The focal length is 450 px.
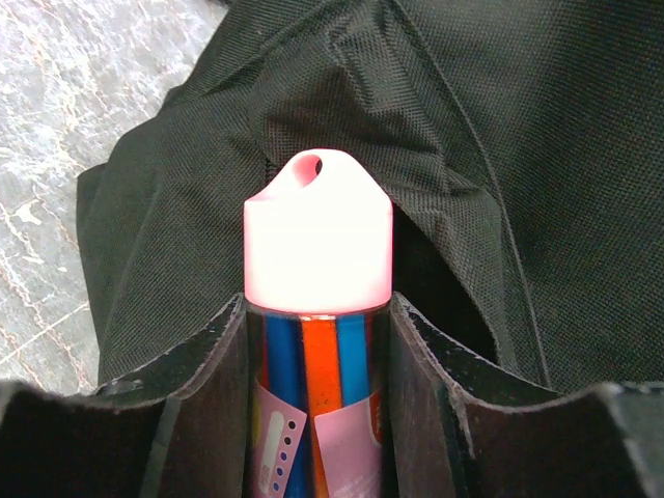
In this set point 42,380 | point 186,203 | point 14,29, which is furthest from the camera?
point 14,29

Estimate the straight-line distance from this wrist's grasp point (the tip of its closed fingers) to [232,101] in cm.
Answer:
7.6

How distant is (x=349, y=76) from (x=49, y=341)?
0.189 meters

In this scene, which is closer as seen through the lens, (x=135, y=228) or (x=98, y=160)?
(x=135, y=228)

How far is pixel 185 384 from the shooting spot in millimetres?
75

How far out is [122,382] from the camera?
0.076 metres

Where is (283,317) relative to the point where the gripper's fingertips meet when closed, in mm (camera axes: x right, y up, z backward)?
(-9, -1, 32)

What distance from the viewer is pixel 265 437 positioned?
0.120m

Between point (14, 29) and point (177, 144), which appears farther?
point (14, 29)

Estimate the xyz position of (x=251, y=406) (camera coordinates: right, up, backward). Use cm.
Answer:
(-2.2, -4.4, -12.4)

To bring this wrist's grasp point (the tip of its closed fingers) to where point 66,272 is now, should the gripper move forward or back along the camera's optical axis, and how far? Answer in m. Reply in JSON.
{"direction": "forward", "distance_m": 0.072}

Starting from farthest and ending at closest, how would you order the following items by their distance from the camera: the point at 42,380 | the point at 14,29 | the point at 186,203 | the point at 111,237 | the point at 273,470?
the point at 14,29
the point at 42,380
the point at 111,237
the point at 186,203
the point at 273,470

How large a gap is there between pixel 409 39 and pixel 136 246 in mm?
114

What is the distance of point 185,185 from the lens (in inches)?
6.08

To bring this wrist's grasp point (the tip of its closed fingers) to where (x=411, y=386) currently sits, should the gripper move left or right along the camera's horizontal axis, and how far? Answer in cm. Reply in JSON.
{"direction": "right", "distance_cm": 2.1}

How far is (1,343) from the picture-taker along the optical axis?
0.656 ft

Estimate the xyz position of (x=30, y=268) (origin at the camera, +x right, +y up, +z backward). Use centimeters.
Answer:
(-14.5, -0.9, -21.2)

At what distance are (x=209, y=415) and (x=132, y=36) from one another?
261 millimetres

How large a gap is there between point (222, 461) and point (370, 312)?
52 mm

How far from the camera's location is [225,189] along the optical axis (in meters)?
0.154

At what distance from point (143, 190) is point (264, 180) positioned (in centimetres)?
4.9

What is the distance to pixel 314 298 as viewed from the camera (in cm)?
11.7

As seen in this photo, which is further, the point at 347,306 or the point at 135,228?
the point at 135,228

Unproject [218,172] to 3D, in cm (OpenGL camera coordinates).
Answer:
(-3.9, 2.6, -15.4)

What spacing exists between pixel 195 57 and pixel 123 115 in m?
0.067

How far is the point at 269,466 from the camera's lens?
0.119 metres

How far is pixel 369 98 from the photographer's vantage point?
0.127 m
